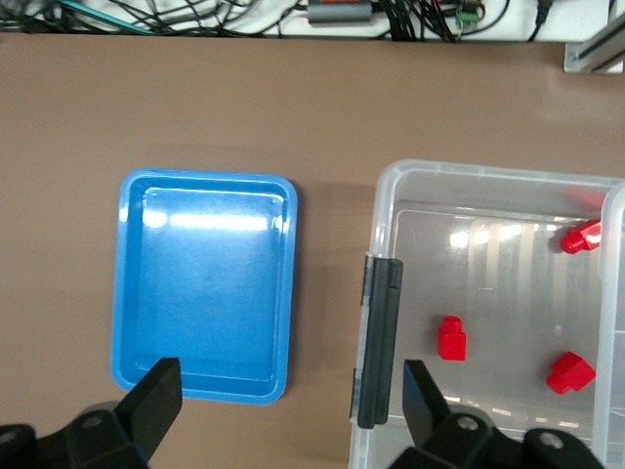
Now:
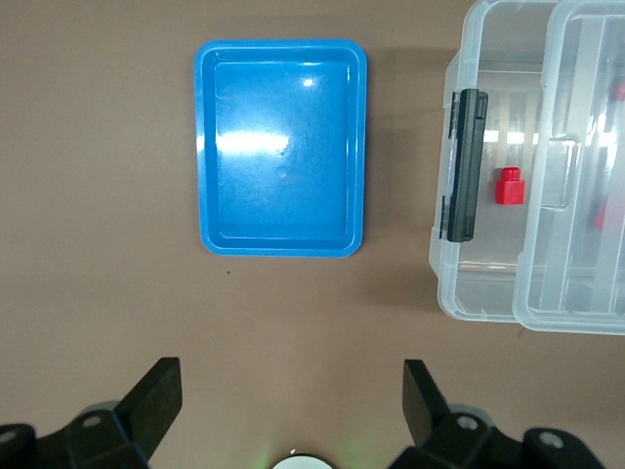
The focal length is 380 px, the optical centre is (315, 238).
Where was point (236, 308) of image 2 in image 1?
hidden
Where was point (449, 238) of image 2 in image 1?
[359, 422]
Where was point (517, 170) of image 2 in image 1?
[458, 321]
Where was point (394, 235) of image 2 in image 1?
[324, 381]
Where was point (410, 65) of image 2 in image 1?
[346, 202]
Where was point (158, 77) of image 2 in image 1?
[87, 197]
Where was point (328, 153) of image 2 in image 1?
[256, 287]
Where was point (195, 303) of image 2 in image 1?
hidden
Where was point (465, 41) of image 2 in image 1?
[377, 205]
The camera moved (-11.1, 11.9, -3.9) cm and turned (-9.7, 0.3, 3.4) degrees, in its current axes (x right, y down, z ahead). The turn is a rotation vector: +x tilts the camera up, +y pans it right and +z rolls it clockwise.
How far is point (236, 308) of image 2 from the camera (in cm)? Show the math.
Match in image 1: hidden, so can't triangulate
Estimated depth ≈ 66.4 cm
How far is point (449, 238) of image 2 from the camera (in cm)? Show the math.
Match in image 1: (359, 422)
Lens distortion: small
Without the rotation = (359, 422) rotated by (9.7, -0.3, -3.4) degrees = (363, 345)
Shift in y = 345 − 238 = 107 px
Pixels from centre = 345 − 238 = 107 px
Depth = (focal length × move down − pixels from centre × move ahead) ÷ shift = (380 × 11.9 − 107 × (-3.9)) ÷ 107 = (4522 − (-417.3)) ÷ 107 = 4939.3 ÷ 107 = 46.2 cm
